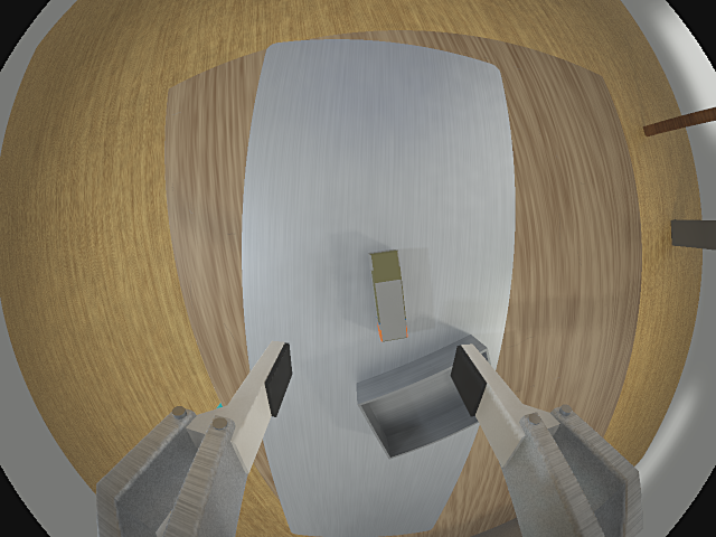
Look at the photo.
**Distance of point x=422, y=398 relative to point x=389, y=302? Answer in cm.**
10

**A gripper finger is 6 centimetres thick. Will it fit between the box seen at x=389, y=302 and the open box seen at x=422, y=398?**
No

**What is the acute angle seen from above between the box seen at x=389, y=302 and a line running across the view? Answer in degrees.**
82

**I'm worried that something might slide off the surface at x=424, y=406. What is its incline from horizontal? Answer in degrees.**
0

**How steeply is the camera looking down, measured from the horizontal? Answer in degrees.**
83

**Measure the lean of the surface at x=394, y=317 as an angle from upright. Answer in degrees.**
90

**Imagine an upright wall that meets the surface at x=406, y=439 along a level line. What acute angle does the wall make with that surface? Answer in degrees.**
0

